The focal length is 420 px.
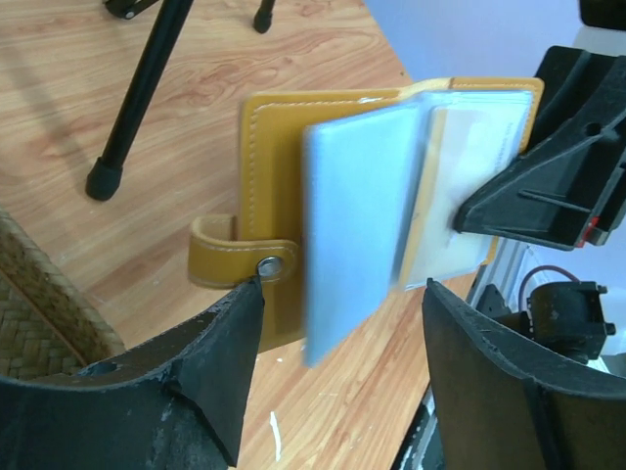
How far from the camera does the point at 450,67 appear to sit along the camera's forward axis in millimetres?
670

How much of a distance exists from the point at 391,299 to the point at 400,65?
41.0 cm

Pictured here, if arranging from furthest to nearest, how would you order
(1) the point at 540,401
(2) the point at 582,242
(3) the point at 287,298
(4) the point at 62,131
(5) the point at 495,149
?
(4) the point at 62,131, (2) the point at 582,242, (5) the point at 495,149, (3) the point at 287,298, (1) the point at 540,401

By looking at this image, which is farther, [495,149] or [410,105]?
[495,149]

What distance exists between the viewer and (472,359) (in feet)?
0.294

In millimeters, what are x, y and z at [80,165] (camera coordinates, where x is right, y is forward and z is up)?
(-153, 292, 46)

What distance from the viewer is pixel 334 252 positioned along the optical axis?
145mm

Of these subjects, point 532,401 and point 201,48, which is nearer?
point 532,401

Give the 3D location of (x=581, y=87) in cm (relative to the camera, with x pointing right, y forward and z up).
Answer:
(14.6, 21.7, 8.0)

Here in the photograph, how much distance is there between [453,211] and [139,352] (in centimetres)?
15.1

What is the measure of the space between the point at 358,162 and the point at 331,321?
0.199ft

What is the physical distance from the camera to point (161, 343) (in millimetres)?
92

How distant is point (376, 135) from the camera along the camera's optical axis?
0.140 m

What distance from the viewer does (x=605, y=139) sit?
0.202m

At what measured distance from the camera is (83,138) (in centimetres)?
30.0

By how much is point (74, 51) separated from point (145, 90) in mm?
114

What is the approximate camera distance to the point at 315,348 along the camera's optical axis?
0.158 metres

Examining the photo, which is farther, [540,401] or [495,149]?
[495,149]

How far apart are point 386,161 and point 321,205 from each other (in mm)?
35

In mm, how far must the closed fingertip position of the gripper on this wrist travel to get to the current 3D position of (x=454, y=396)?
56

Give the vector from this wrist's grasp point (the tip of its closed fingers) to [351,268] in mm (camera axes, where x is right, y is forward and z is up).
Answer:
(4, 8, 6)

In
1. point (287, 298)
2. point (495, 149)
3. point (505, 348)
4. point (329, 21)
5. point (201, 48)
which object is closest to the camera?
point (505, 348)

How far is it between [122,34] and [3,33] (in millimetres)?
82

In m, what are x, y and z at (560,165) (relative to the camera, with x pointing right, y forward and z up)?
(0.126, 0.204, 0.035)

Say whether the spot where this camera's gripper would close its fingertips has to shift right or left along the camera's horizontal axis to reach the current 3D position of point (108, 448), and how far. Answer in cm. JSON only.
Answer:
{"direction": "left", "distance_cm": 3.8}

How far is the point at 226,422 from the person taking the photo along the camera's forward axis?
10.5cm

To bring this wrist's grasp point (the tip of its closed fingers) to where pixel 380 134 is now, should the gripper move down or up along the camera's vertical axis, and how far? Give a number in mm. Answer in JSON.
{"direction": "up", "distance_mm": 53}
